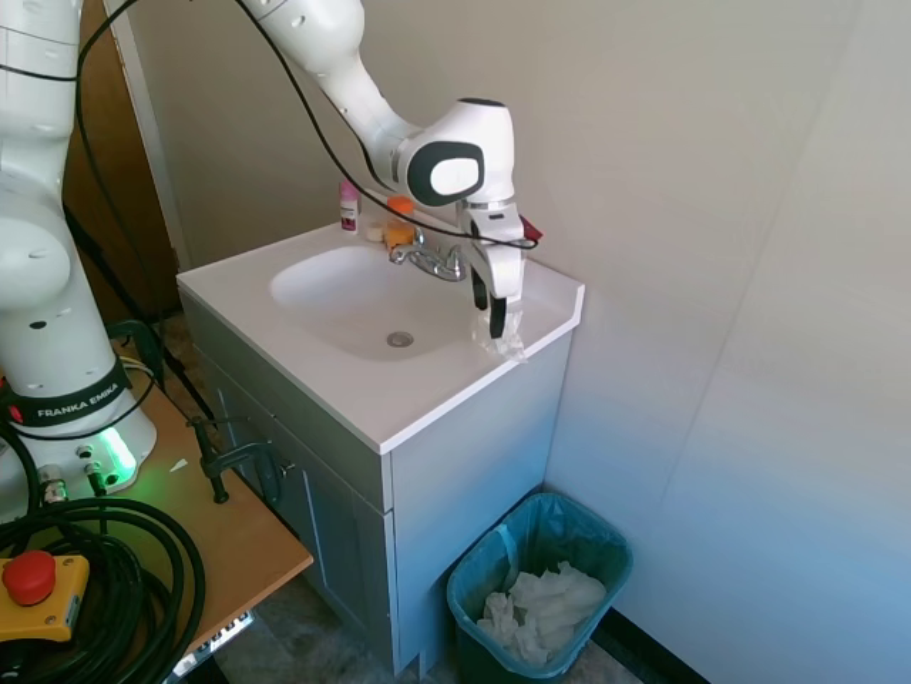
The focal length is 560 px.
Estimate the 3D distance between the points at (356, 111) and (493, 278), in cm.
28.8
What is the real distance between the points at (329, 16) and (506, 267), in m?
0.365
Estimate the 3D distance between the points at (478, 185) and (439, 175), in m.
0.064
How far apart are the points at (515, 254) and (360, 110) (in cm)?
28.4
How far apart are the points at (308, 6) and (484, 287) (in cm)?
49.2
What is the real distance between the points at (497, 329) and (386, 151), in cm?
31.2
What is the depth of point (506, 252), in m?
0.772
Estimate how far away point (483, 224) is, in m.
0.769
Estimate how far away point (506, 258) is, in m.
0.773
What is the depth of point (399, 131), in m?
0.763
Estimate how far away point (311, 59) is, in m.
0.607
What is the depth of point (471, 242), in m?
0.880
